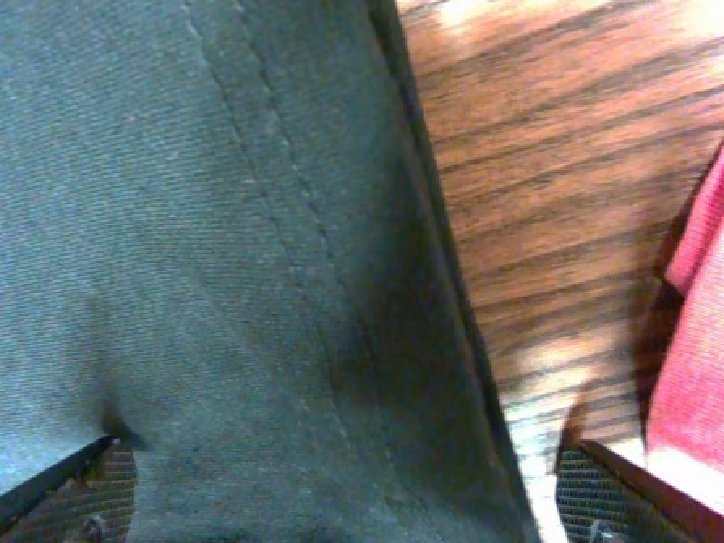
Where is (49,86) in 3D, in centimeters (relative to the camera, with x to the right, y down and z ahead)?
(-4.7, -2.8, 7.8)

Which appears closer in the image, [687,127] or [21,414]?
[687,127]

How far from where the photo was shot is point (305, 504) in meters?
0.104

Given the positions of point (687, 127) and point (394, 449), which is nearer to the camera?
point (687, 127)

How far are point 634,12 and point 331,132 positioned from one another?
1.70 inches

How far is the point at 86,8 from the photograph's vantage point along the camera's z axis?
73mm

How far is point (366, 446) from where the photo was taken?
97mm

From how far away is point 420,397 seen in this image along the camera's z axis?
0.310 ft

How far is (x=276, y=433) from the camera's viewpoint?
0.097 m

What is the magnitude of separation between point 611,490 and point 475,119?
58 mm

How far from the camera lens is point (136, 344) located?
9.3 cm

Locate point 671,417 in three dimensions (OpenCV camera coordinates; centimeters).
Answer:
(4.8, 2.3, 8.2)

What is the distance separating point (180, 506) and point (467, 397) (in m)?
0.062

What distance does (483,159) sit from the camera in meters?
0.079

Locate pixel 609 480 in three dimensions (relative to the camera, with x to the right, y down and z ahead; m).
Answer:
(0.037, 0.031, 0.079)

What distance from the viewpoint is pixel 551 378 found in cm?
9.3

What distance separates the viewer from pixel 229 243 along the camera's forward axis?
86 mm

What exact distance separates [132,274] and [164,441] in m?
0.034

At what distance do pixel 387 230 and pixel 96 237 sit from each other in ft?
0.160

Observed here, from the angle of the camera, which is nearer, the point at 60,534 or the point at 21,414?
the point at 60,534

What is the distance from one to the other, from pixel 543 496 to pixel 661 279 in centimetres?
4.9
